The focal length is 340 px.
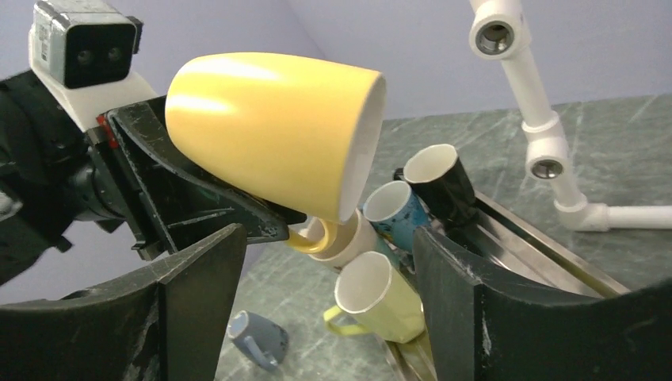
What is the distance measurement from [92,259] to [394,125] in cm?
71.3

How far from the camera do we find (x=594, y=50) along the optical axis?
513mm

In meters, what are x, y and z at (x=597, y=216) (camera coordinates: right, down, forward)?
(0.297, 0.032, 0.396)

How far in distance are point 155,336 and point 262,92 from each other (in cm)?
10.8

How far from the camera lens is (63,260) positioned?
59.8 centimetres

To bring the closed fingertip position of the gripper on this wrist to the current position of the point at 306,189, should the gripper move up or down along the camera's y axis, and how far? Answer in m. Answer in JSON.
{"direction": "up", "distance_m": 0.018}

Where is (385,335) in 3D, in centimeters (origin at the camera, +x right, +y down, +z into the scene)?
(5.4, 18.2, 42.7)

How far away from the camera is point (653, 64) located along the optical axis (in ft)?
1.584

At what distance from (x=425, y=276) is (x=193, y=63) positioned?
15.0cm

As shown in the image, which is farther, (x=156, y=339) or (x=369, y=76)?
(x=369, y=76)

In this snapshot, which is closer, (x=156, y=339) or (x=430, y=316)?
(x=156, y=339)

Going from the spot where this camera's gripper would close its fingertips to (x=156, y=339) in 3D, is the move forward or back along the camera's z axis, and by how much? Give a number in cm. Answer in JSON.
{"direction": "back", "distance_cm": 7.0}

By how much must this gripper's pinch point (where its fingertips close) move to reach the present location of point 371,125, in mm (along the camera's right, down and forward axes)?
(20, -50, 21)

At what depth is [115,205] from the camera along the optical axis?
0.788ft

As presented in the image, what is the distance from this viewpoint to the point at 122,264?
657 millimetres

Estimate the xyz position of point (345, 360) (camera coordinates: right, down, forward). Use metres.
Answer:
(0.004, 0.244, 0.488)

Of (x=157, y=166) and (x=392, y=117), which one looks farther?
(x=392, y=117)

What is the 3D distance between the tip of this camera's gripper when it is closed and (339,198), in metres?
0.016

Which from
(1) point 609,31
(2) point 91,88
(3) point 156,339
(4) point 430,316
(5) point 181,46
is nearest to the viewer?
(3) point 156,339

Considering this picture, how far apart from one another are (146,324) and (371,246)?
0.402m

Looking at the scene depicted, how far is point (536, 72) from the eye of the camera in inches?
12.24

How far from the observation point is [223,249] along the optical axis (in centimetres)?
12.4

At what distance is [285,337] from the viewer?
1.870ft

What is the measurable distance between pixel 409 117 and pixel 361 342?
1.864 feet

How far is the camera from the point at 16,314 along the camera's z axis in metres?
0.046

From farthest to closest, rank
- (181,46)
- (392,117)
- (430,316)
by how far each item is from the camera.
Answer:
1. (392,117)
2. (181,46)
3. (430,316)

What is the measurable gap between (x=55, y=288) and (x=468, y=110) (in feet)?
2.831
